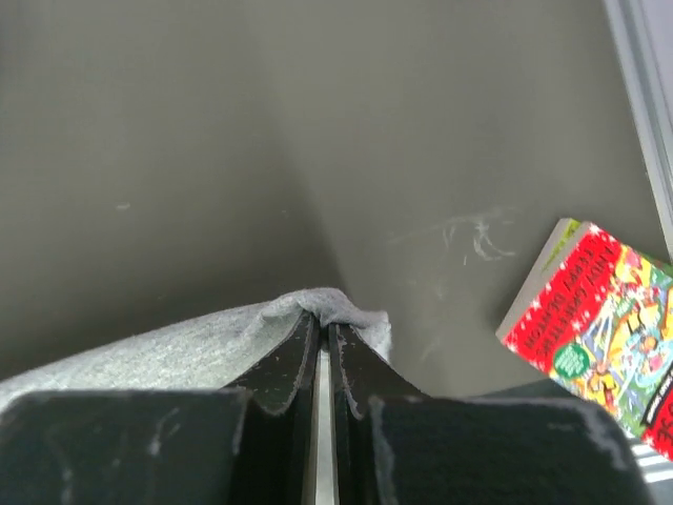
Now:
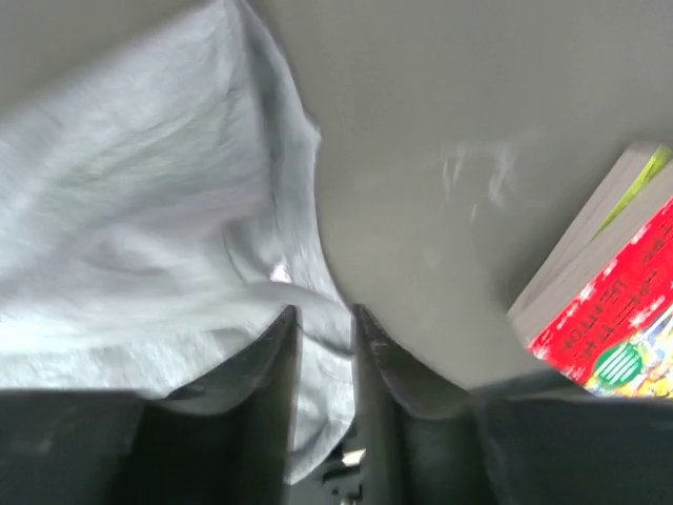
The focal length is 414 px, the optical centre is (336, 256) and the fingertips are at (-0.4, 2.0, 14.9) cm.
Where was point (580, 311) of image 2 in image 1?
[535, 316]
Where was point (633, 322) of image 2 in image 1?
[575, 326]
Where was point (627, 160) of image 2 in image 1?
[561, 223]
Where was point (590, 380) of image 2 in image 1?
[553, 371]
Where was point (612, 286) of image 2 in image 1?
[554, 298]
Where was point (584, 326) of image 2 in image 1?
[540, 328]
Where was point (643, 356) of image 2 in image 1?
[588, 353]
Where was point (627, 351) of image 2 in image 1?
[575, 349]
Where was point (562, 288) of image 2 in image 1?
[523, 303]
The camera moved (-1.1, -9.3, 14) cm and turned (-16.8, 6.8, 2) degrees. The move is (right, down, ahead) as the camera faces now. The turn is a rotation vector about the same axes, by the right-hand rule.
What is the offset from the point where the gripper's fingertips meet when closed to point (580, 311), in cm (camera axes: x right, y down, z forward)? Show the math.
In image 1: (535, 316)
Lens distortion: small
Without the rotation = (535, 316) rotated by (16.8, -6.8, -2) degrees = (478, 188)
Disparity in y = 188 - 311 = -123 px
Pixels from centre = 188 - 256 = -68 px
Depth = (focal length * move down - pixels from centre * move ahead) / disparity = (414 * (-9.3) - (-68) * 14) / (-123) = (-3850.2 - (-952)) / (-123) = -2898.2 / (-123) = 23.6 cm
Right of the camera ≈ 14.1 cm
Down from the camera ≈ 3.2 cm
Offset = (right, down, depth) - fingertips = (14.1, 3.2, 23.6) - (-0.4, 2.0, 14.9) = (14.5, 1.2, 8.7) cm
Between the fingers? no
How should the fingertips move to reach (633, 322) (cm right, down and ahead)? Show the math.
In image 1: (575, 326)
Lens distortion: small
Without the rotation = (575, 326) rotated by (16.8, -6.8, -2) degrees = (513, 196)
Disparity in y = 196 - 322 = -126 px
Pixels from centre = 196 - 256 = -60 px
Depth = (focal length * move down - pixels from centre * move ahead) / disparity = (414 * (-9.3) - (-60) * 14) / (-126) = (-3850.2 - (-840)) / (-126) = -3010.2 / (-126) = 23.9 cm
Right of the camera ≈ 17.4 cm
Down from the camera ≈ 3.9 cm
Offset = (right, down, depth) - fingertips = (17.4, 3.9, 23.9) - (-0.4, 2.0, 14.9) = (17.8, 1.9, 9.0) cm
Between the fingers? no
